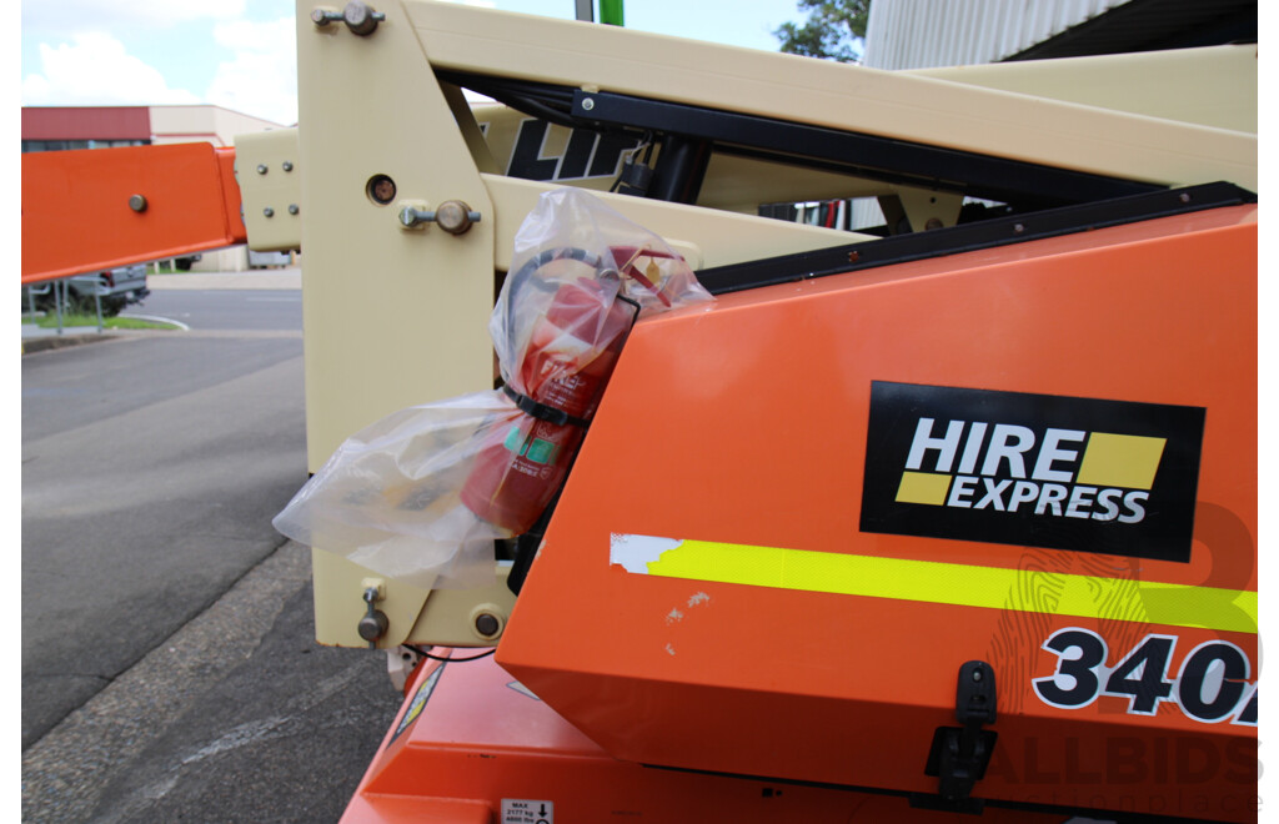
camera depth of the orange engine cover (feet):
4.0
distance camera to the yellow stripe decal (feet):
4.0
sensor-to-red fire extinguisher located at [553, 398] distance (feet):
4.3
